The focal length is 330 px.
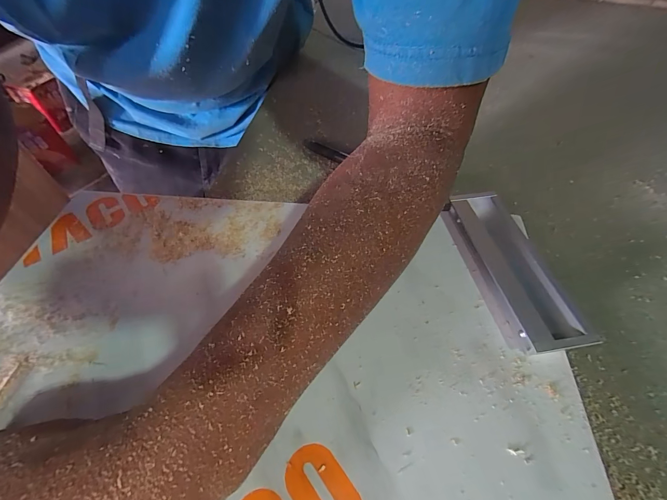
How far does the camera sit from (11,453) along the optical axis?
4.50 inches

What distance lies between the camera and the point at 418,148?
20.0 centimetres

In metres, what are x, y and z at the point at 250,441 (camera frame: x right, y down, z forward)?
(-0.032, 0.075, 0.128)

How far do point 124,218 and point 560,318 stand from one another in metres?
0.328

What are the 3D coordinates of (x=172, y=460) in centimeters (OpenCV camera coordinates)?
(-5.5, 7.1, 11.2)

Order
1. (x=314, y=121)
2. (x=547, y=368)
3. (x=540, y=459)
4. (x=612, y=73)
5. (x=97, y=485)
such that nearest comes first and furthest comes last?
(x=97, y=485) → (x=540, y=459) → (x=547, y=368) → (x=314, y=121) → (x=612, y=73)

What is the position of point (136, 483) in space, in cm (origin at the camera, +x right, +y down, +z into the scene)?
(-6.4, 7.6, 10.7)

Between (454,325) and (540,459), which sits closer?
(540,459)

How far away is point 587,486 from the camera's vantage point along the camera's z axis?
154 mm

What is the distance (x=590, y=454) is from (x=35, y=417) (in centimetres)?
29.1

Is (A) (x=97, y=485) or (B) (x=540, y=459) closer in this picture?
(A) (x=97, y=485)

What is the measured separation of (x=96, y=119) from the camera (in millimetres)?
488

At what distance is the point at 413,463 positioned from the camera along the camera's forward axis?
0.529ft

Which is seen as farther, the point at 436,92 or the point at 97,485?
the point at 436,92

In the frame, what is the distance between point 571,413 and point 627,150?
0.419 metres

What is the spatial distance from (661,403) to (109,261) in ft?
1.221

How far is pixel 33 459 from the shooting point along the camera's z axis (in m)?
0.112

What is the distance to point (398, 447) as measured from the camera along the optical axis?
16.6 cm

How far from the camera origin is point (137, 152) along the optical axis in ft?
1.757

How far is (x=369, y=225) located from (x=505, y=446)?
131mm

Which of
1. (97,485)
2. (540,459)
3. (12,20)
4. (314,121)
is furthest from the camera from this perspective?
(314,121)

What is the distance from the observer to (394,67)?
19.3 centimetres

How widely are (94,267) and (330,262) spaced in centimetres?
19.4
